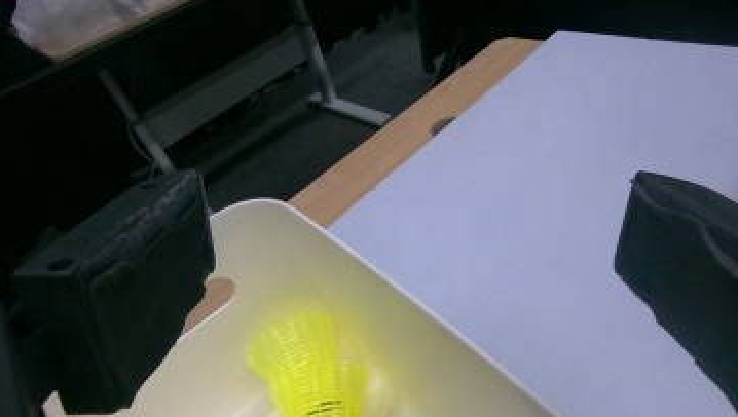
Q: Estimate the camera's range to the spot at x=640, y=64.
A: ~53.6cm
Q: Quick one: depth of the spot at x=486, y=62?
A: ~66.7cm
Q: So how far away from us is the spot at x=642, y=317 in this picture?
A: ~30.2cm
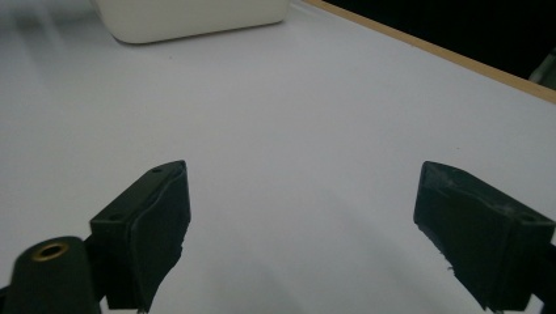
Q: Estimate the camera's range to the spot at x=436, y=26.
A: ~128.3cm
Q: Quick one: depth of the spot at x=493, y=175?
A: ~21.5cm
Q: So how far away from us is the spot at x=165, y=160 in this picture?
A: ~19.9cm
